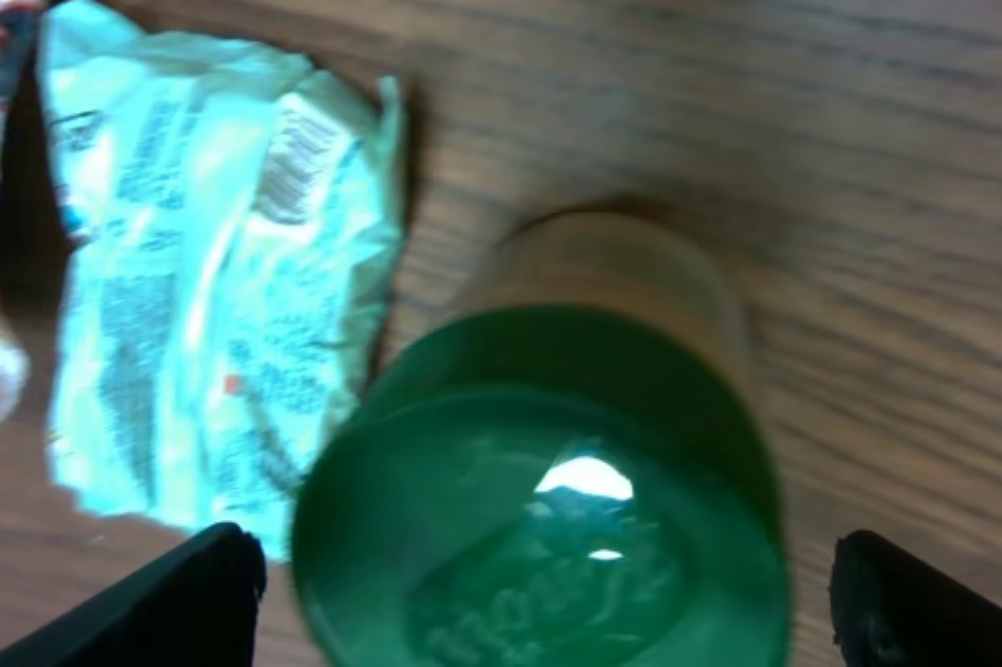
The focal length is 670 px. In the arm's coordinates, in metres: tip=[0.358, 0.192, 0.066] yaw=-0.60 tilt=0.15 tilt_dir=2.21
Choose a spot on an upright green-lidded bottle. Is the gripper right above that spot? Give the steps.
Upright green-lidded bottle: pixel (546, 509)
Where the gripper would land: (558, 563)
Error right in the image ≈ 0.001 m
Error up in the image ≈ 0.021 m
Image right, in the arm's axes = (cos(yaw), sin(yaw)) = (cos(-0.60), sin(-0.60)) = (0.825, -0.565)
Image up, in the arm's axes = (-sin(yaw), cos(yaw)) = (0.565, 0.825)
Move = error right × image right + error up × image up = 0.001 × (0.825, -0.565) + 0.021 × (0.565, 0.825) = (0.013, 0.017) m
New position = tip + move = (0.358, 0.192) + (0.013, 0.017) = (0.371, 0.209) m
Length of the move = √(0.013² + 0.017²) = 0.021 m
Lined up (within 0.02 m)? 0.021 ≥ 0.02, so no
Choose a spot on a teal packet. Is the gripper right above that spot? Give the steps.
Teal packet: pixel (215, 300)
Where the gripper would land: (558, 563)
Error right in the image ≈ -0.085 m
Error up in the image ≈ 0.016 m
Image right, in the arm's axes = (cos(yaw), sin(yaw)) = (cos(-0.60), sin(-0.60)) = (0.825, -0.565)
Image up, in the arm's axes = (-sin(yaw), cos(yaw)) = (0.565, 0.825)
Move = error right × image right + error up × image up = -0.085 × (0.825, -0.565) + 0.016 × (0.565, 0.825) = (-0.061, 0.061) m
New position = tip + move = (0.358, 0.192) + (-0.061, 0.061) = (0.297, 0.253) m
Length of the move = √((-0.061)² + 0.061²) = 0.086 m
Lined up (within 0.02 m)? 0.086 ≥ 0.02, so no
